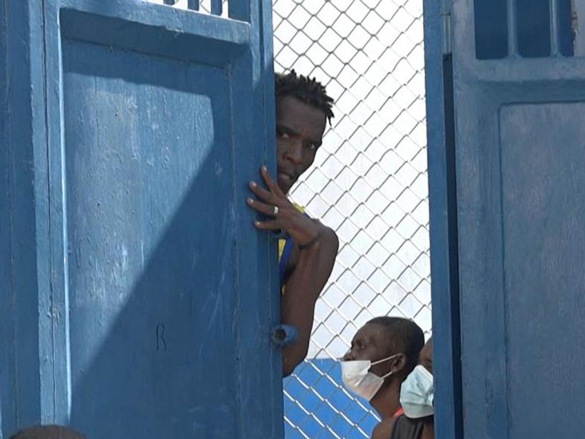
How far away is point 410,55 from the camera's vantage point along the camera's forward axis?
1231 centimetres

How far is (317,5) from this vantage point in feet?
40.9

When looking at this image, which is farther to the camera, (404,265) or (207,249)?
(404,265)

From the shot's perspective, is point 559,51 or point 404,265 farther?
point 404,265

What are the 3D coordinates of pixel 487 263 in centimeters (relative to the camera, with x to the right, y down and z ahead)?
(48, 11, 748)

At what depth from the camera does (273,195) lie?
7.70 m

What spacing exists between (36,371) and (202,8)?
5.35 feet

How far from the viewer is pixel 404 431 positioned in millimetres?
9360

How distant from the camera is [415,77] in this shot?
1217cm

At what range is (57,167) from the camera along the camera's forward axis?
667 cm

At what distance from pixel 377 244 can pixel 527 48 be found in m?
4.26

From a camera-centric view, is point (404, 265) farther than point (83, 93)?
Yes

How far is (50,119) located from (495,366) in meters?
1.43

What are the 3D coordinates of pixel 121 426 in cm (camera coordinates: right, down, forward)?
(-40, 48, 701)

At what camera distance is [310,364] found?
516 inches

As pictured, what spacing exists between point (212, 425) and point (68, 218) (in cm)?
92

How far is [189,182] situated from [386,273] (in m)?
4.91

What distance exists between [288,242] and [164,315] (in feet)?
2.78

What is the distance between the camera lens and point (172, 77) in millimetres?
7398

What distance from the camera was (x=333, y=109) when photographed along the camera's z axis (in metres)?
12.2

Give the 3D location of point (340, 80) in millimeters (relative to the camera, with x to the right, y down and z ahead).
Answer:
(199, -572, 12406)
